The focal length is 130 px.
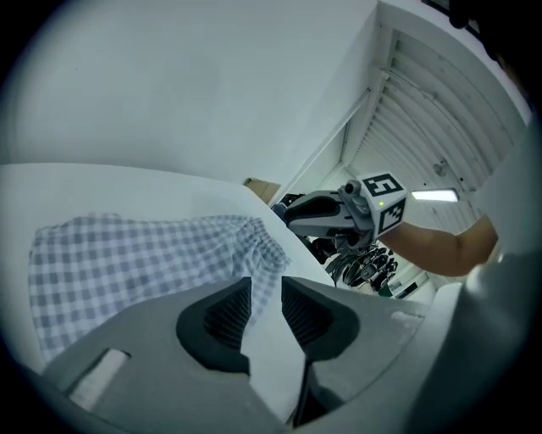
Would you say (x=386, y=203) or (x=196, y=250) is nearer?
(x=386, y=203)

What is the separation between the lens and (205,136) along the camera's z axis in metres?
0.428

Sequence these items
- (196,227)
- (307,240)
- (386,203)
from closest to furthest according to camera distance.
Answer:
(386,203), (196,227), (307,240)

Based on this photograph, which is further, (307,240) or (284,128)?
(307,240)

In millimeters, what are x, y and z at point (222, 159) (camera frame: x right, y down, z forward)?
(-227, -279, 590)

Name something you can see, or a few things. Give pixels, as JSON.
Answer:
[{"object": "pants", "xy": [128, 258]}]

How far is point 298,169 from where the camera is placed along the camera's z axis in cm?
146.2

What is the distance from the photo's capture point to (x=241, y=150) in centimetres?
63.8

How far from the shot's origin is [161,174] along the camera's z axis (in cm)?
29.3

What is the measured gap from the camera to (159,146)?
0.320 meters

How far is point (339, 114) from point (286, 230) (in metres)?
1.457

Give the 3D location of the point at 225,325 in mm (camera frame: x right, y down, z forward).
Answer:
(-30, 77, 72)

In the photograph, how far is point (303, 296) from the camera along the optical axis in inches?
3.03

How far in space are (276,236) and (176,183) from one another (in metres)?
0.342

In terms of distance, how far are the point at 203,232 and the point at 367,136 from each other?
3.498 m

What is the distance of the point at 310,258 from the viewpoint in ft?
1.452

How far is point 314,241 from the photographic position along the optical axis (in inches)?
87.36

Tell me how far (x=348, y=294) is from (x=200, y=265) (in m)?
0.212
